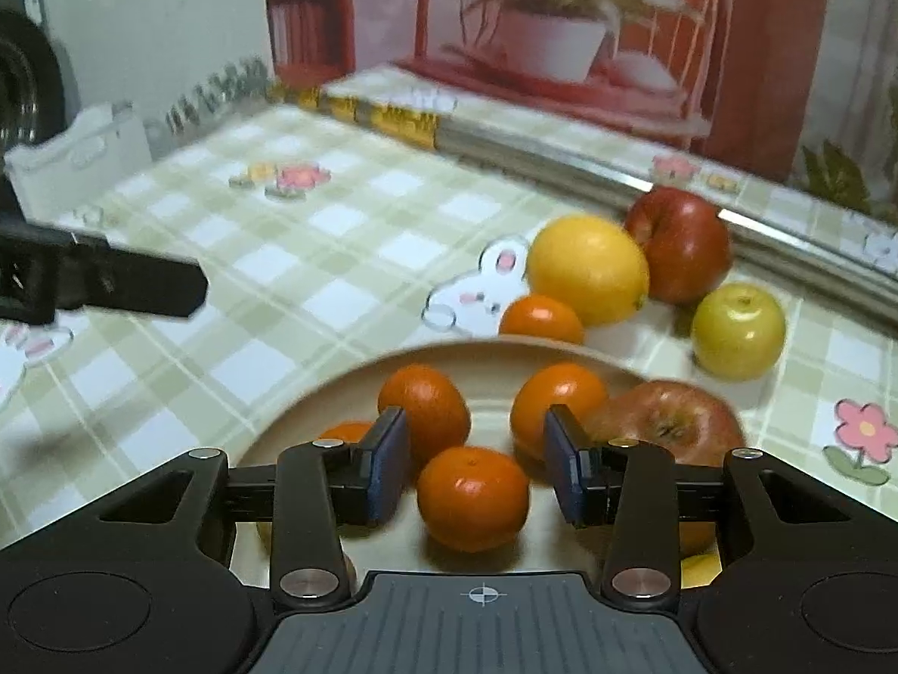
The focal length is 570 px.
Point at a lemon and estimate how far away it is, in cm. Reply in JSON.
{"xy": [584, 259], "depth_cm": 26.2}
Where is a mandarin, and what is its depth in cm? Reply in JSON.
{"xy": [471, 492], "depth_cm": 15.1}
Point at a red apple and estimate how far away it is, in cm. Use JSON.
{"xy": [681, 232], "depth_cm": 27.4}
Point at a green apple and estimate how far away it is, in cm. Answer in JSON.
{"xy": [739, 328], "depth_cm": 23.9}
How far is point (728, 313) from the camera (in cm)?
24.3
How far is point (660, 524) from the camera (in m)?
0.070
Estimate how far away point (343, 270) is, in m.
0.325
